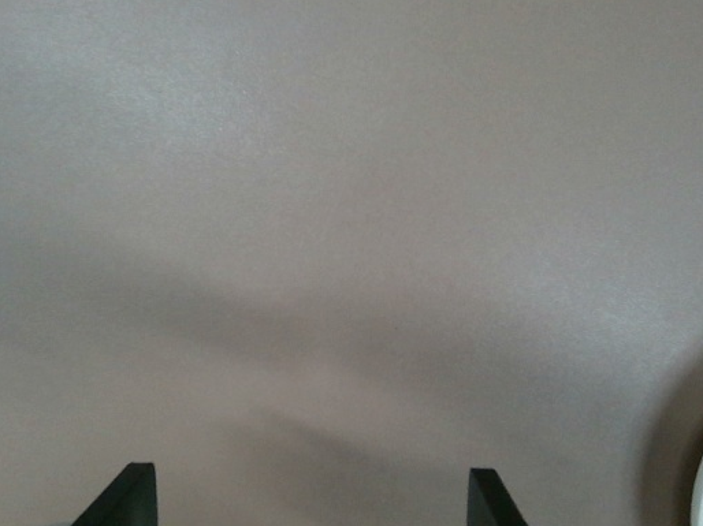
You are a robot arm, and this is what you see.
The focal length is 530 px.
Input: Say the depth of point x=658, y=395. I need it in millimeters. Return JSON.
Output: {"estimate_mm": 263}
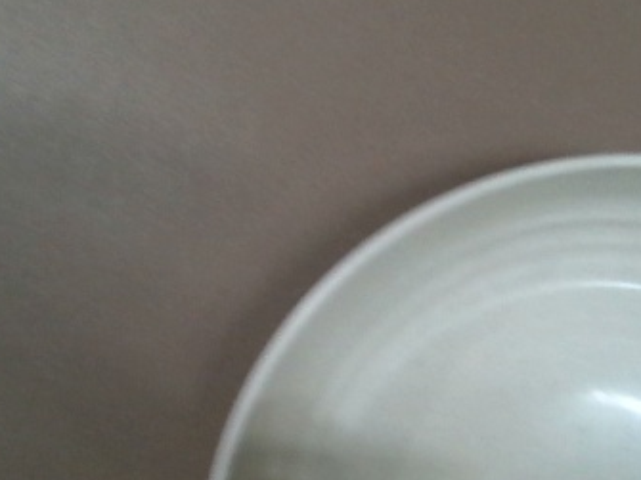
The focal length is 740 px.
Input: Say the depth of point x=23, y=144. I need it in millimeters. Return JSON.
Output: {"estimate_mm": 205}
